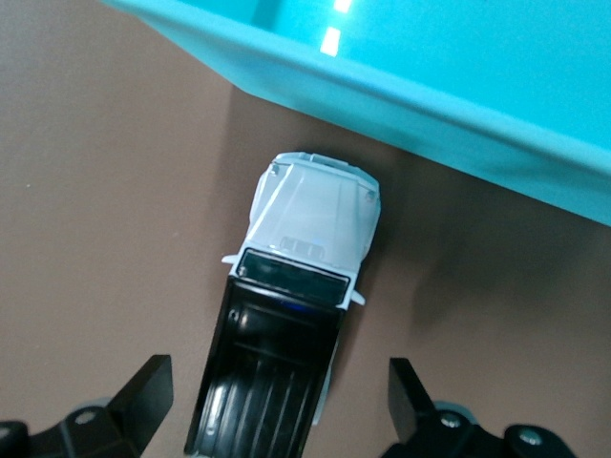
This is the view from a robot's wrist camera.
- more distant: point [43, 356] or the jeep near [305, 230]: point [43, 356]
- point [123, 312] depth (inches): 7.4
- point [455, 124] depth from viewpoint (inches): 3.2
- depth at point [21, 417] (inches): 7.8
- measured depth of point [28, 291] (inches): 7.6
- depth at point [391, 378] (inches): 5.5
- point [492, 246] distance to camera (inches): 6.6
